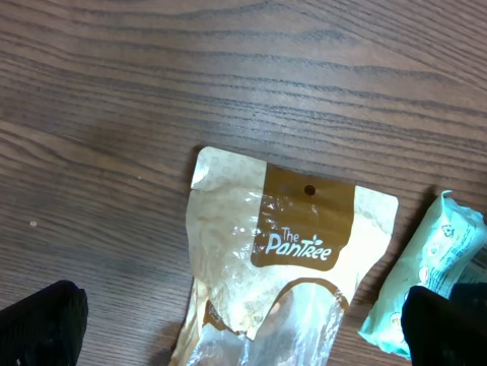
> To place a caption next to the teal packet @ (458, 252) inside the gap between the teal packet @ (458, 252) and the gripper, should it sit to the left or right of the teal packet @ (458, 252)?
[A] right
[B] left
[B] left
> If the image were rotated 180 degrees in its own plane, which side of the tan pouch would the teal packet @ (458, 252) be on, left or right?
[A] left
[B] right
[A] left
